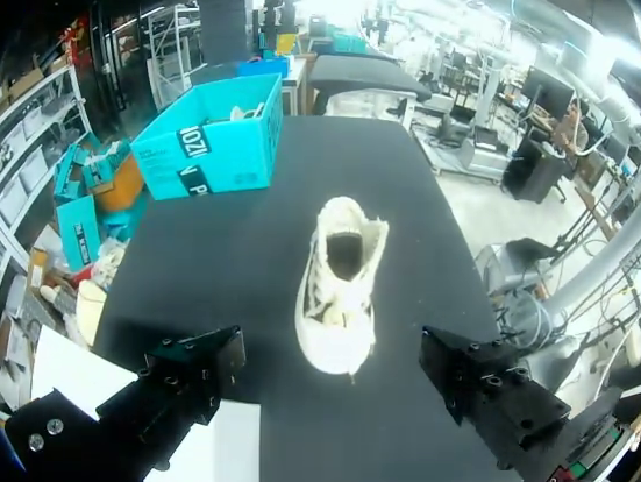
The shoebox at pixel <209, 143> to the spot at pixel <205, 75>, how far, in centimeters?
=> 124.8
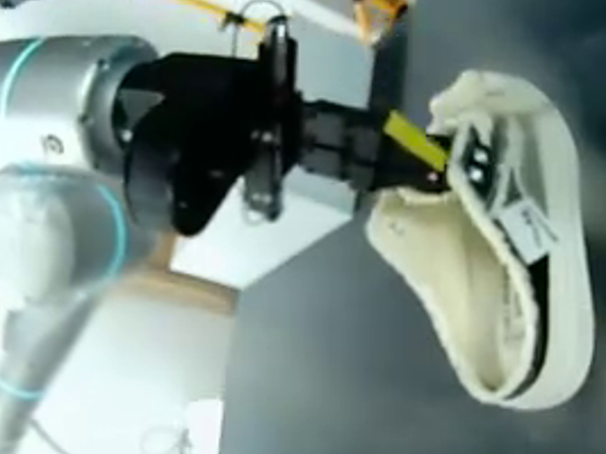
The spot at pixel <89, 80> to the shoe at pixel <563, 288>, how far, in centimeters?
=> 29.8
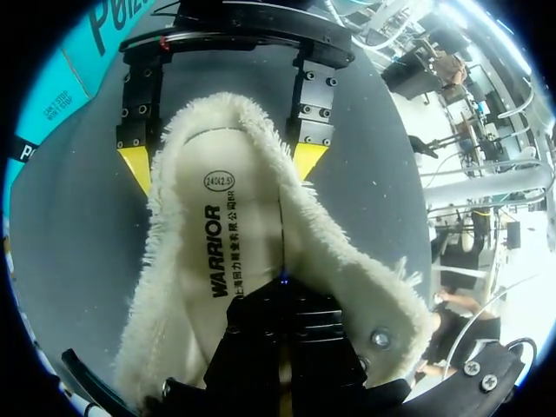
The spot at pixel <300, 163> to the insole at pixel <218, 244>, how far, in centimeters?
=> 6.5
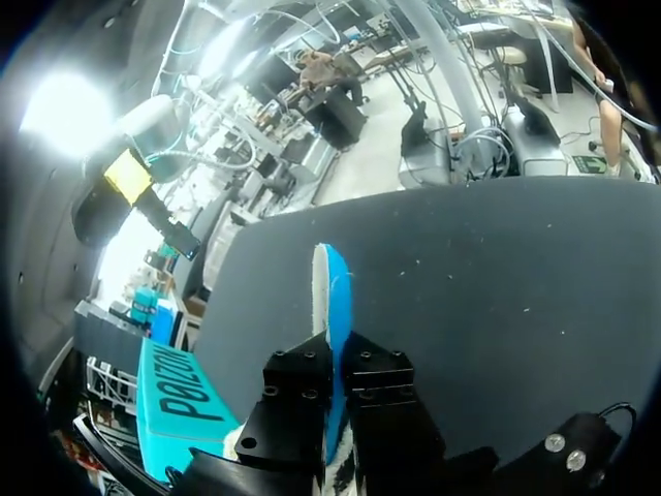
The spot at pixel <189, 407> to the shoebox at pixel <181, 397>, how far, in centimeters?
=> 3.1
